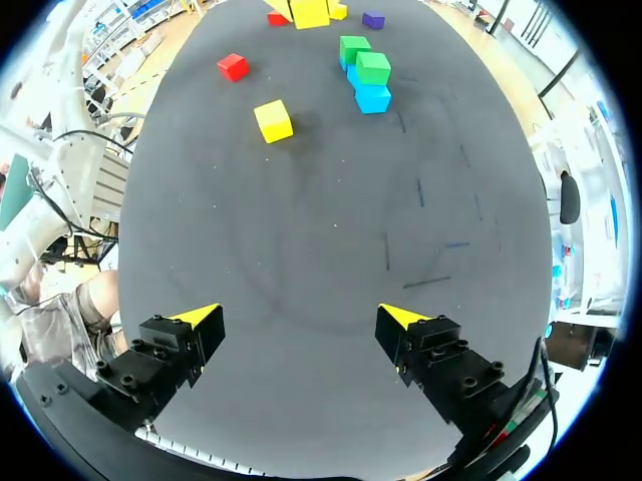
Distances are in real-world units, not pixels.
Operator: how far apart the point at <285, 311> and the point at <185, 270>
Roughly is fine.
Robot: About 12 centimeters apart.
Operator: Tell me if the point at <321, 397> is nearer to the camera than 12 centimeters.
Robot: no
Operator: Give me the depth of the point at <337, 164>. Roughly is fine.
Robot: The depth is 20 centimeters.
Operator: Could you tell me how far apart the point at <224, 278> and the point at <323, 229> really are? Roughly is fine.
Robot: Somewhere around 11 centimeters.
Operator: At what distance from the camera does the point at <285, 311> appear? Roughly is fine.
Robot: The camera is 19 centimeters from the point at <285, 311>.
